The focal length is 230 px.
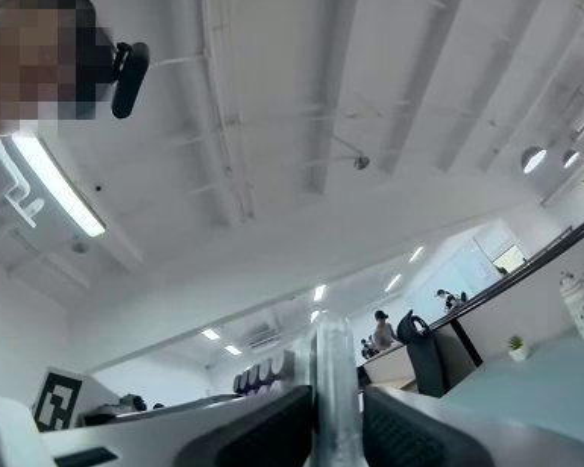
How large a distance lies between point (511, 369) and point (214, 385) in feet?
21.42

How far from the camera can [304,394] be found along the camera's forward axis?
0.280ft

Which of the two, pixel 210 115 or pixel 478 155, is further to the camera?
pixel 478 155

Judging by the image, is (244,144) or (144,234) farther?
(144,234)

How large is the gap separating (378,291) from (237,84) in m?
5.05

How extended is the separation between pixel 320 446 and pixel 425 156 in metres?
4.61

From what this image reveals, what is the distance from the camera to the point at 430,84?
2.50 m

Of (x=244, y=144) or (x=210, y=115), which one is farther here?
(x=244, y=144)

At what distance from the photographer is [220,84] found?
1.80 m

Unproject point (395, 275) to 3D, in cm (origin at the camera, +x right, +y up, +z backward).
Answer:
(249.8, -98.6, -508.9)

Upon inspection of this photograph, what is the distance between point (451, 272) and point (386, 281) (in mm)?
1634

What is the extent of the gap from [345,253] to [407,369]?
5.774 ft

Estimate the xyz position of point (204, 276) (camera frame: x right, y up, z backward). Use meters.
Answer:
(-1.079, -0.499, -2.736)

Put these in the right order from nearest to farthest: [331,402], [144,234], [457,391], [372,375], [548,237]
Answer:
[331,402] < [457,391] < [372,375] < [144,234] < [548,237]

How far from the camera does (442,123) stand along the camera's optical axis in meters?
3.16

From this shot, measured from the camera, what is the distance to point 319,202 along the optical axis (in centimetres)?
341.6

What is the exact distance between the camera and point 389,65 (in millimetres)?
2401

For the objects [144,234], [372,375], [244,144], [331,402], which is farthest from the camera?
[144,234]

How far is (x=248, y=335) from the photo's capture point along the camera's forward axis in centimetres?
553.3

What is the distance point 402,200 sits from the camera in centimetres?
347.0

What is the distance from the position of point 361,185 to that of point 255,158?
182.0 cm

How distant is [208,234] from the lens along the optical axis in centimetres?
309.7

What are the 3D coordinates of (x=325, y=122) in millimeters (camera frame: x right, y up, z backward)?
(362, 1362, -2675)
